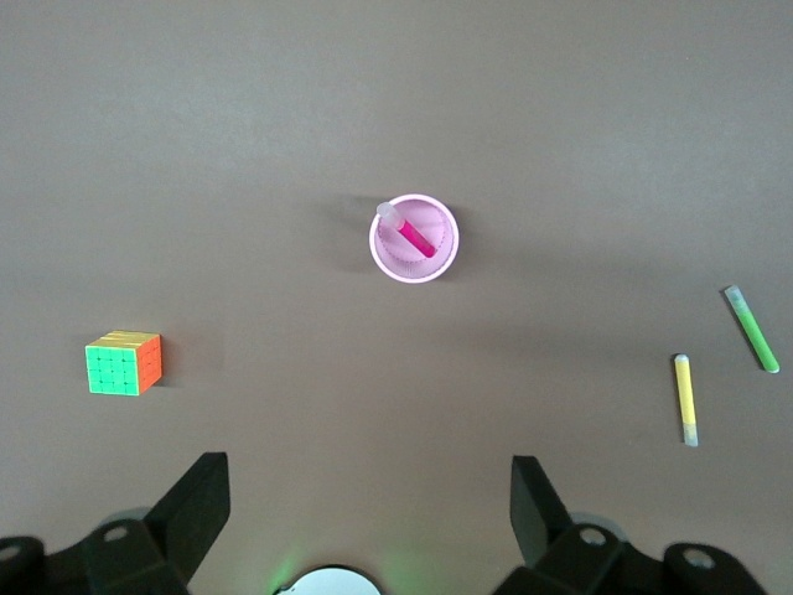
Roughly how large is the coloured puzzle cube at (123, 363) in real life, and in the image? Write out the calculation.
Real span ~ 8.0 cm
Edges: (123, 331), (123, 394)
Span in the image = 394 - 331 = 63 px
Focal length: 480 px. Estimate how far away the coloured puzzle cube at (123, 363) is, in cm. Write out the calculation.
Distance = focal length * real span / span in the image = 480 * 8.0 / 63 = 61.0 cm
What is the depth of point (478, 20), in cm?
52.2
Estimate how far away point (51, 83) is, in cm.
53.8
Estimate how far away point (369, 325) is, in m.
0.609
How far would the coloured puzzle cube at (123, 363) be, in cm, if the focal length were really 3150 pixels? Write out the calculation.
Distance = focal length * real span / span in the image = 3150 * 8.0 / 63 = 400.0 cm
